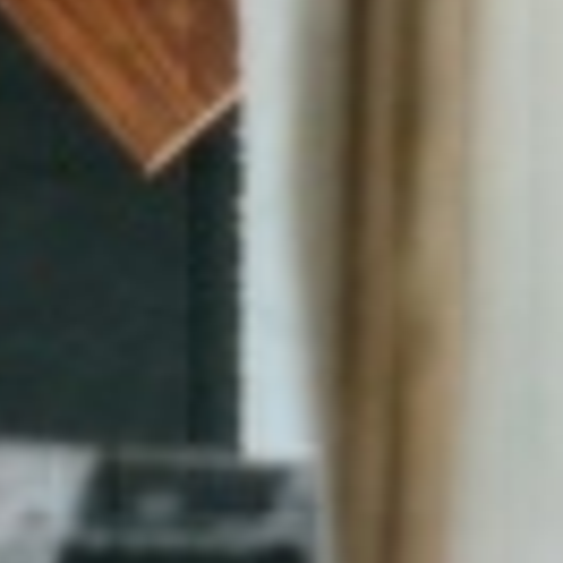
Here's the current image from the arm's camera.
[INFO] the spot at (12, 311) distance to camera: 61.0cm
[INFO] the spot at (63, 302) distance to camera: 61.1cm
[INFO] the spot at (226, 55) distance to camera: 34.3cm
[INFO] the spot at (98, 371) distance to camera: 61.6cm
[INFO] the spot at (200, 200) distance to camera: 61.2cm
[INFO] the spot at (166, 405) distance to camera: 62.2cm
